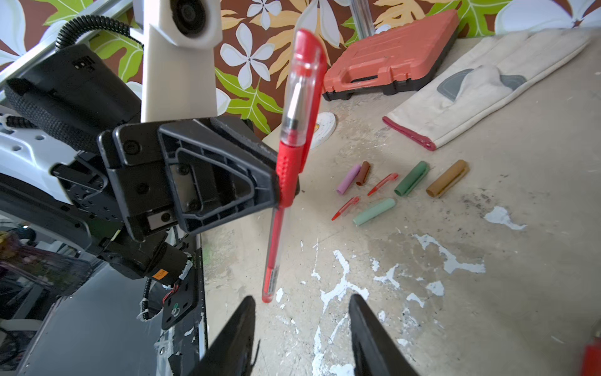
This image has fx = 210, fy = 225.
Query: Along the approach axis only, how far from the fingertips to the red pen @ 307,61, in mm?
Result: roughly 18mm
